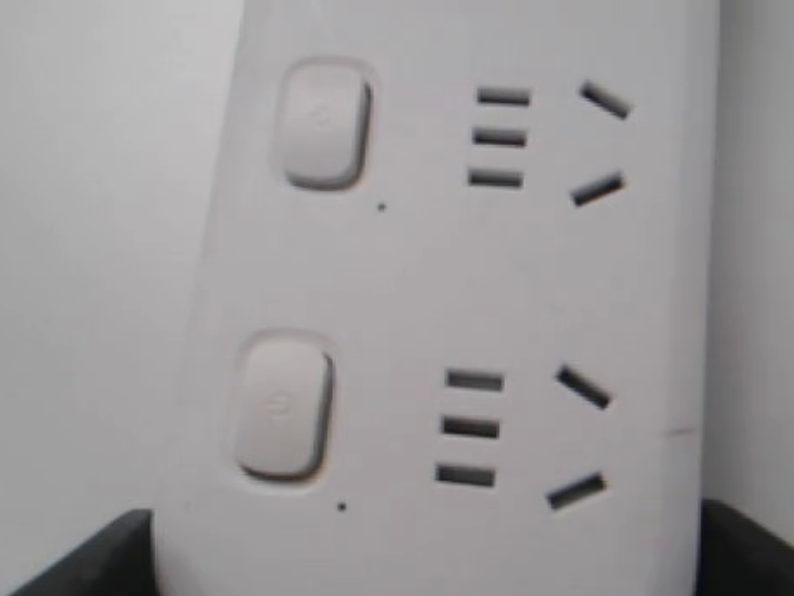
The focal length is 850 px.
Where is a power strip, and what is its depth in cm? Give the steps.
Position in the image: (434, 481)
Endpoints: (192, 332), (701, 352)
Span in pixels = sqrt((701 - 192)^2 + (352 - 332)^2) = 509 px
Physical span: about 6.8 cm
Distance = focal length * physical span / span in pixels = 850 * 6.8 / 509 = 11.4 cm
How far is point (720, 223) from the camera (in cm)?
14.8
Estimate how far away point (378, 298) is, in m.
0.114
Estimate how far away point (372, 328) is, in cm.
11.3
